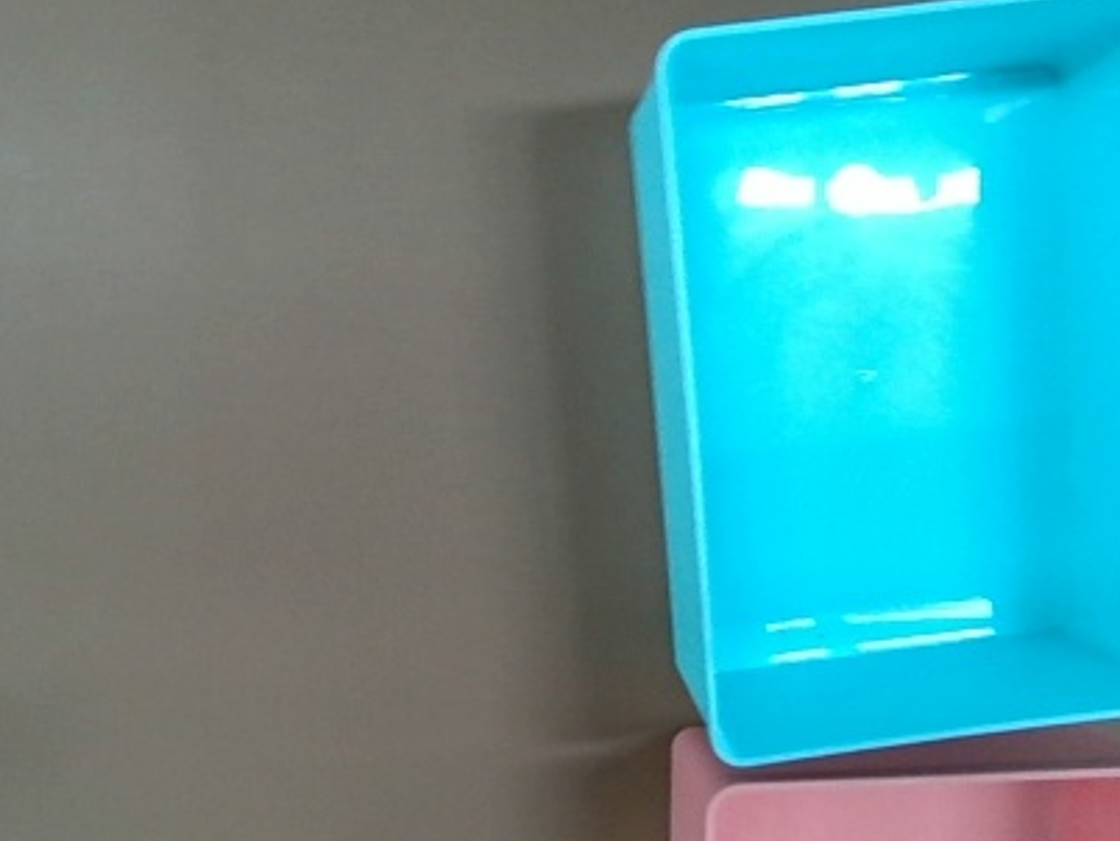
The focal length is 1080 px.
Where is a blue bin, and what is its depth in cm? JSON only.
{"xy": [934, 224], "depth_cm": 55.0}
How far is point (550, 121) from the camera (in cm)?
53.8
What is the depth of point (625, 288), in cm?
55.1
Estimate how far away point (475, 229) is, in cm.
54.4
